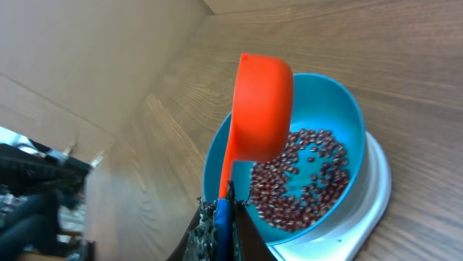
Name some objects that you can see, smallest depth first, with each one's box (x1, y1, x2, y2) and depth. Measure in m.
white kitchen scale: [268, 132, 391, 261]; 0.211 m
blue bowl: [203, 73, 365, 245]; 0.239 m

